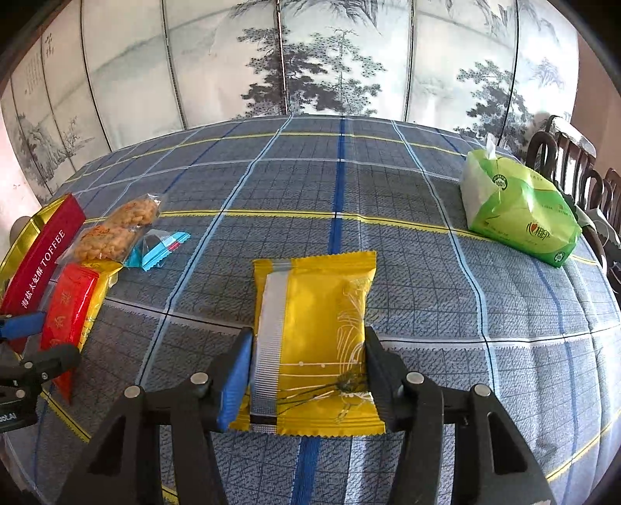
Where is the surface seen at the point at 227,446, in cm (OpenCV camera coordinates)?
(-3.8, 8.7, 8.8)

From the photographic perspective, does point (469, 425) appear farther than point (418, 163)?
No

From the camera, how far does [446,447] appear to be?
3.13 inches

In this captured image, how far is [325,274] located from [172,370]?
105 millimetres

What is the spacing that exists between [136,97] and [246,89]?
571 mm

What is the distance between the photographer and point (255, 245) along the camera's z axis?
0.176m

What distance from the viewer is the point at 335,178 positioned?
0.773 feet

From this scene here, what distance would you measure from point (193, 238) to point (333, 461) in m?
0.188

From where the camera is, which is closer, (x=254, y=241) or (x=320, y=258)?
(x=320, y=258)

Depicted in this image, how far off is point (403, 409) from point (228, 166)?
303mm

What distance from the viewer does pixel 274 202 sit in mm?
212

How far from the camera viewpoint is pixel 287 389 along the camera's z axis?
9.2 cm

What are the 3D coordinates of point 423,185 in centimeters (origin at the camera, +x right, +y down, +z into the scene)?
(13.0, -9.2, 23.0)

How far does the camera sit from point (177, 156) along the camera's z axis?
0.327 metres

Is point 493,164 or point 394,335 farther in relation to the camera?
point 493,164

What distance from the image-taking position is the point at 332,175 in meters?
0.240

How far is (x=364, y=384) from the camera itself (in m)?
0.092

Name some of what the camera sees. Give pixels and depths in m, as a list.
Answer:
- flat yellow foil snack packet (314, 330): 0.106 m
